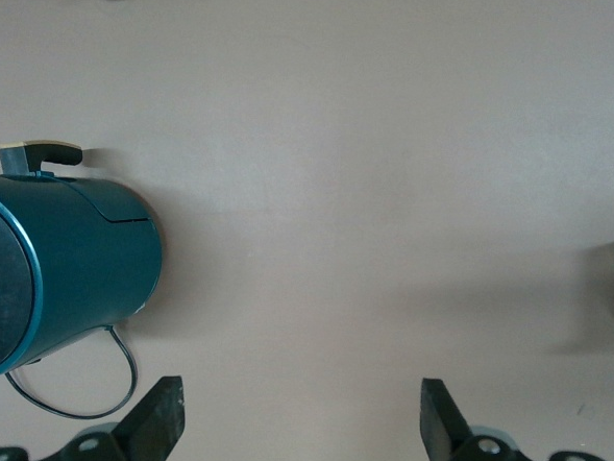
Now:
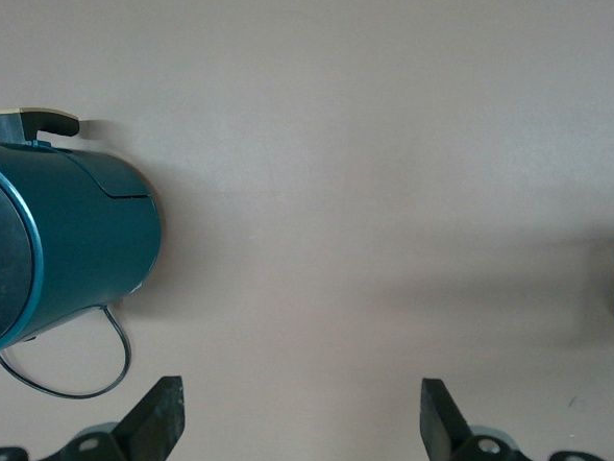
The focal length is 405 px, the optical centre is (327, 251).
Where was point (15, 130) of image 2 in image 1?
[19, 163]
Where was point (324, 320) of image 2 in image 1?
[324, 334]
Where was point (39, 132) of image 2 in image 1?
[43, 163]
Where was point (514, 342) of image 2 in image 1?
[517, 350]
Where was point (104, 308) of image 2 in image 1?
[110, 329]
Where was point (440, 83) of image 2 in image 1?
[427, 97]
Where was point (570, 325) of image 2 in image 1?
[573, 331]
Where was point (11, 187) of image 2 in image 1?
[12, 216]
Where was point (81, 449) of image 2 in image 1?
on the gripper
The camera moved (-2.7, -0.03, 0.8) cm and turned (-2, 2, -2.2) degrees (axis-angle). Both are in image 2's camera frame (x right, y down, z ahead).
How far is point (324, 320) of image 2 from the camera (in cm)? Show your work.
Match in image 1: (324, 334)
Lens distortion: small
Corrected for the turn = (324, 334) rotated by (2, -2, 2.2) degrees = (307, 319)
Disparity in x = 307 - 324 = -17 px
Pixels from centre = 307 - 327 = -20 px
Depth = (focal length * move right - pixels from centre * move ahead) / disparity = (405 * (-2.7) - (-20) * 0.8) / (-17) = (-1093.5 - (-16)) / (-17) = -1077.5 / (-17) = 63.4 cm
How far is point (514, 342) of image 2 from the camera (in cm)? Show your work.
Match in image 1: (517, 350)
Lens distortion: small
Corrected for the turn = (517, 350) rotated by (2, -2, 2.2) degrees = (495, 341)
Disparity in x = 495 - 514 = -19 px
Pixels from centre = 495 - 327 = 168 px
Depth = (focal length * move right - pixels from centre * move ahead) / disparity = (405 * (-2.7) - 168 * 0.8) / (-19) = (-1093.5 - 134.4) / (-19) = -1227.9 / (-19) = 64.6 cm
